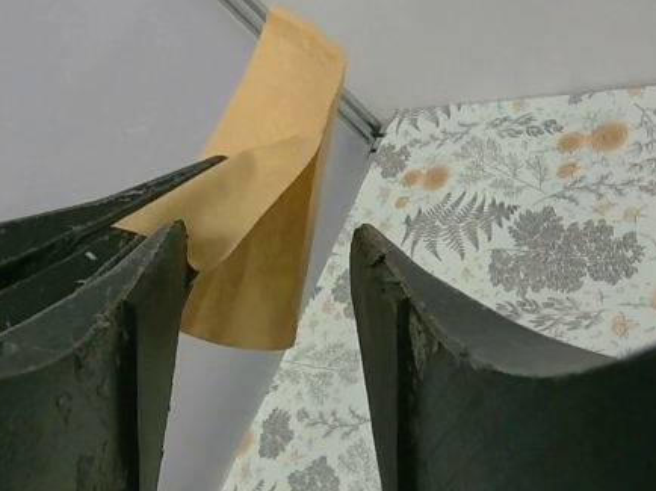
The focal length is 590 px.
The distance from the gripper fingertips to the brown paper coffee filter is what? (Unit: inches) Reply in plain English. The fingertips are 0.8 inches from the brown paper coffee filter.
